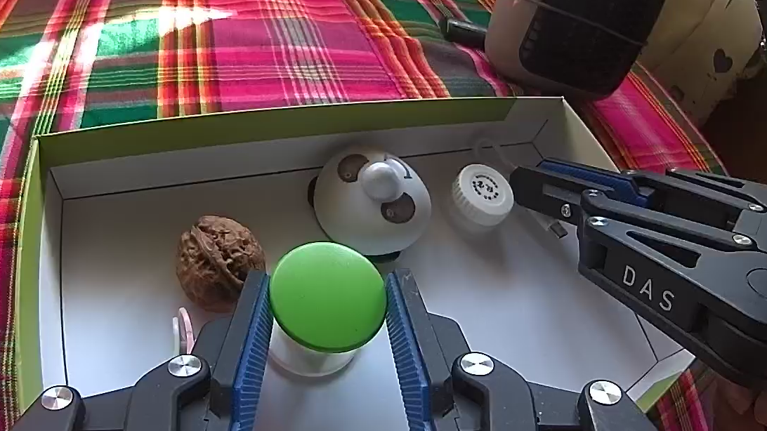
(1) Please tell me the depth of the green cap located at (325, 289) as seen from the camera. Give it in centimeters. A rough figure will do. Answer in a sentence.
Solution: The camera is separated from the green cap located at (325, 289) by 11 cm.
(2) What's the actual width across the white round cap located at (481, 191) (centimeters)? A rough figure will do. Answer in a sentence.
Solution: The width across the white round cap located at (481, 191) works out to 3 cm.
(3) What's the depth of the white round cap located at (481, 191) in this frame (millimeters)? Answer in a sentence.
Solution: Seen from the camera, the white round cap located at (481, 191) lies at a depth of 168 mm.
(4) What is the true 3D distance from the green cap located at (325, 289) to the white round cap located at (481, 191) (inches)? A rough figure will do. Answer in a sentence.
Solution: A straight line from the green cap located at (325, 289) to the white round cap located at (481, 191) would be 3 in long.
